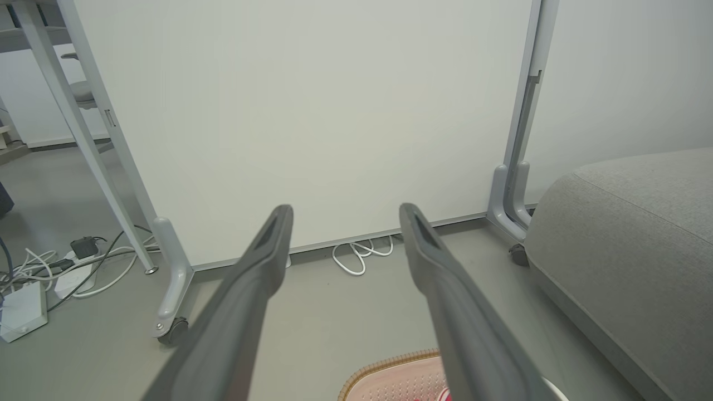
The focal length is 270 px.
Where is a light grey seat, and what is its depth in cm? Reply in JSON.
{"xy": [620, 238], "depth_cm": 42.3}
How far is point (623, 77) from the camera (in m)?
0.757
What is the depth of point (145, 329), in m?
0.664
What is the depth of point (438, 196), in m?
0.818
